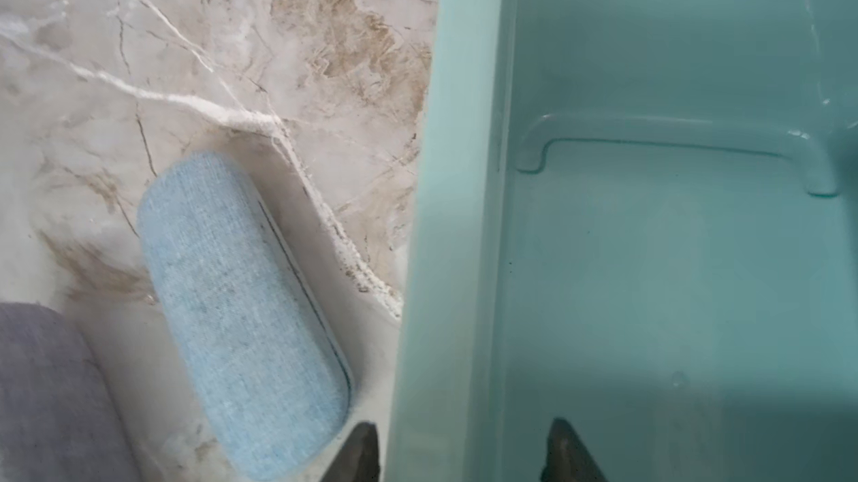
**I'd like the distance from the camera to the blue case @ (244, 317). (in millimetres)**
It's 213 mm away.

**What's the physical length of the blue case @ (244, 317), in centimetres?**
I make the blue case @ (244, 317) about 15.4 cm.

